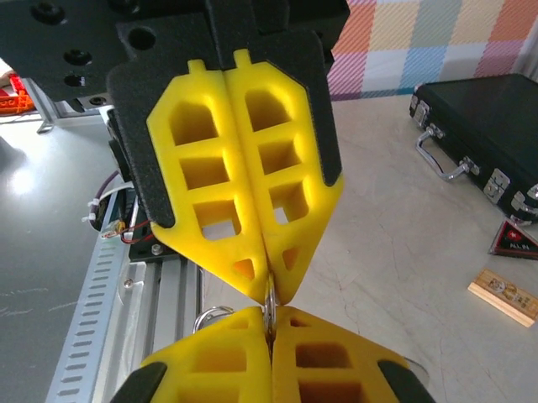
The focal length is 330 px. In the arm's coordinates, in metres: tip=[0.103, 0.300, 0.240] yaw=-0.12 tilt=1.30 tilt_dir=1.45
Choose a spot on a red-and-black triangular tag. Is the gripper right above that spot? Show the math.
Red-and-black triangular tag: pixel (513, 243)
Where the gripper would land: (270, 327)
Gap right in the image ≈ 0.289 m
Gap up in the image ≈ 0.210 m
Image right, in the arm's axes = (cos(yaw), sin(yaw)) = (cos(-0.12), sin(-0.12)) = (0.993, -0.120)
Image up, in the arm's axes = (-sin(yaw), cos(yaw)) = (0.120, 0.993)
Move = gap right × image right + gap up × image up = 0.289 × (0.993, -0.120) + 0.210 × (0.120, 0.993) = (0.312, 0.174) m
Goal = tip + move = (0.103, 0.300) + (0.312, 0.174) = (0.415, 0.474) m
Length of the move = √(0.312² + 0.174²) = 0.357 m
Lined up (within 0.02 m)? 0.357 ≥ 0.02, so no
